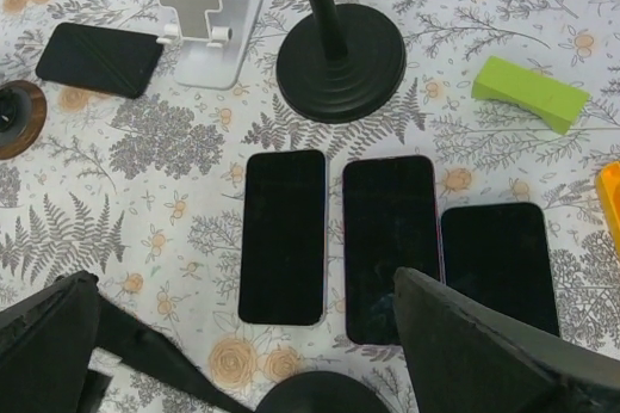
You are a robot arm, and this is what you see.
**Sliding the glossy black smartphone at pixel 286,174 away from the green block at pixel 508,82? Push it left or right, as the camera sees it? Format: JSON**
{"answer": "left"}

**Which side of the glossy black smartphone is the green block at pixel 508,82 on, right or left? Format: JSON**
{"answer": "right"}

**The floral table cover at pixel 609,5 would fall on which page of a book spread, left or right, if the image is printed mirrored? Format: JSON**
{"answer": "left"}

